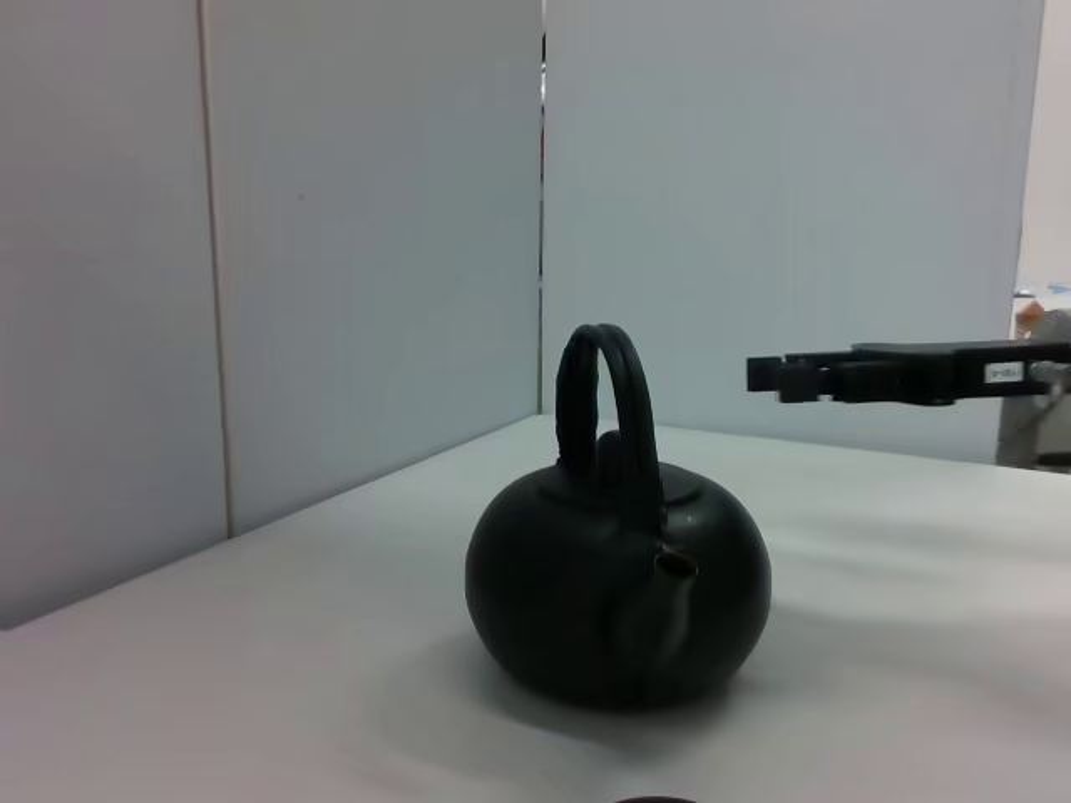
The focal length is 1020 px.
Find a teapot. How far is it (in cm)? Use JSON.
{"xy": [618, 586], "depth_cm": 37.7}
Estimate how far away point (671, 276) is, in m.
0.90
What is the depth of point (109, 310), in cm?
53.3
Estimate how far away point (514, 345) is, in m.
0.92
